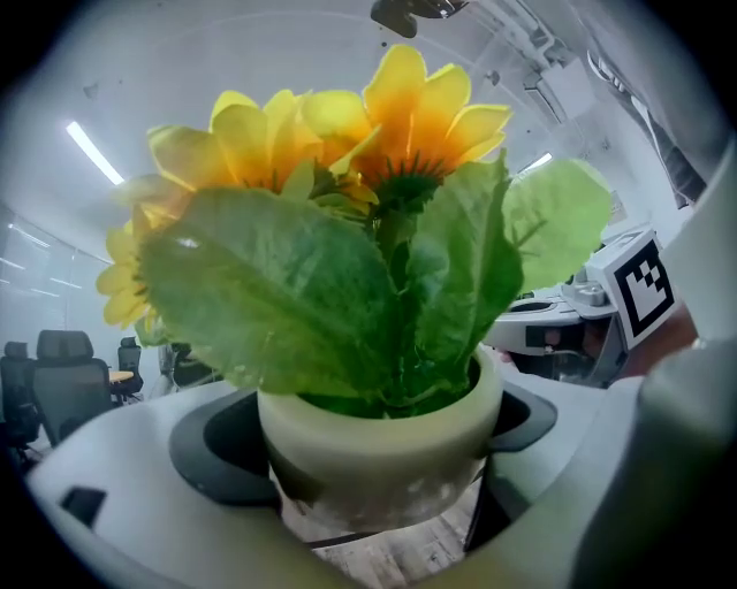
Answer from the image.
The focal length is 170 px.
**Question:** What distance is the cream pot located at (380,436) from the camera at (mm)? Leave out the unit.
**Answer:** 50

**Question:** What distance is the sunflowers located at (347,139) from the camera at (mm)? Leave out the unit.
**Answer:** 55

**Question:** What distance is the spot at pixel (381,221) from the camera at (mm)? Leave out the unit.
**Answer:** 66

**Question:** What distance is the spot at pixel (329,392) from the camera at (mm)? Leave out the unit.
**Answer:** 67

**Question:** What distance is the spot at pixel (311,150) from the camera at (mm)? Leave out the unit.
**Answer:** 55

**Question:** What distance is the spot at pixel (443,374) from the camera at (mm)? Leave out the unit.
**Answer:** 72

